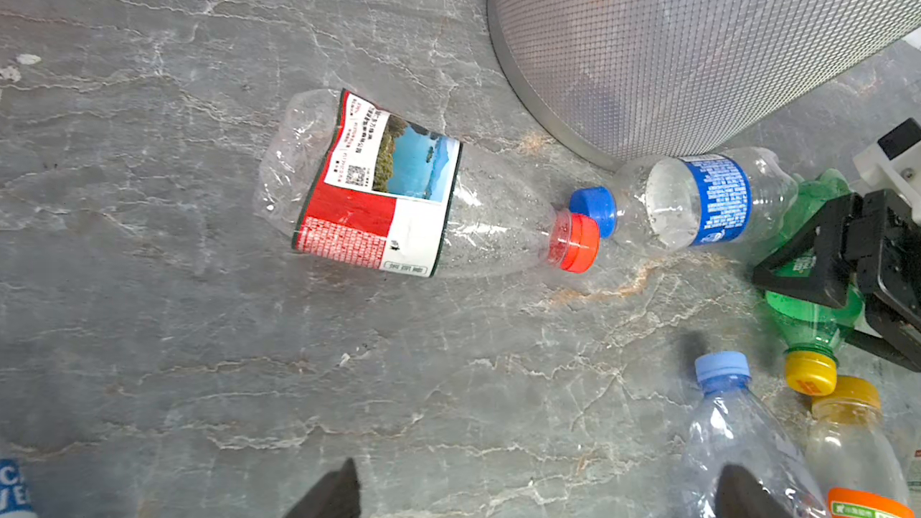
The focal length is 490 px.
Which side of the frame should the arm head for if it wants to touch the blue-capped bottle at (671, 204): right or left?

right

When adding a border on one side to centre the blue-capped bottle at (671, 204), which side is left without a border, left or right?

left

